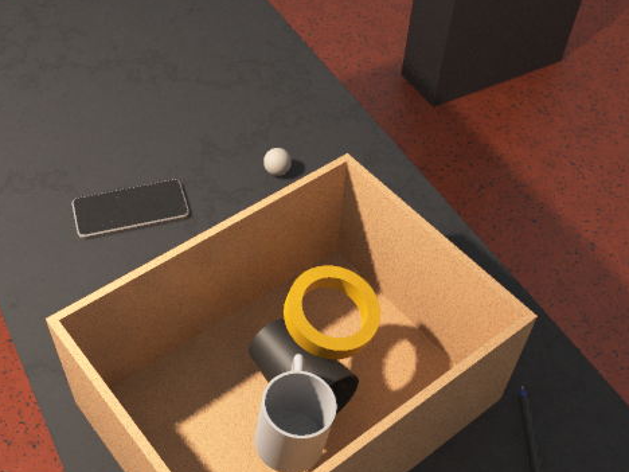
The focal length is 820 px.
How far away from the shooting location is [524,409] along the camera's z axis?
3.143 feet

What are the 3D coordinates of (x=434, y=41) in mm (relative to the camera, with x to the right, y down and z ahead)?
(371, -601, 2580)

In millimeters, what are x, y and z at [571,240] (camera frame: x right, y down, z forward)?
(735, 12, 2375)

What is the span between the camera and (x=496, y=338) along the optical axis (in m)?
0.830

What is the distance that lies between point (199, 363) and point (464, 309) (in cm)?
32.0

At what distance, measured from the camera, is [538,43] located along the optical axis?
2.773m

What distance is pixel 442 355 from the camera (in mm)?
1011

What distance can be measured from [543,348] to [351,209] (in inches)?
11.65

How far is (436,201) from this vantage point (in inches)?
46.70

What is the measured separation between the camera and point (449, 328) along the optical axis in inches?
38.51

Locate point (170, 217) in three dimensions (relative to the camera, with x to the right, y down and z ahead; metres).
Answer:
(-0.199, -0.026, 1.131)

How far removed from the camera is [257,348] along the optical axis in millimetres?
933

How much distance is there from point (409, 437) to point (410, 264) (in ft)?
0.753

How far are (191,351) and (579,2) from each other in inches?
86.63

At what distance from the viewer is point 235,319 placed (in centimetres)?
103.2

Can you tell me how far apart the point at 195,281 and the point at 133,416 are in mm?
171

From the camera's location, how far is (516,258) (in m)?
2.320
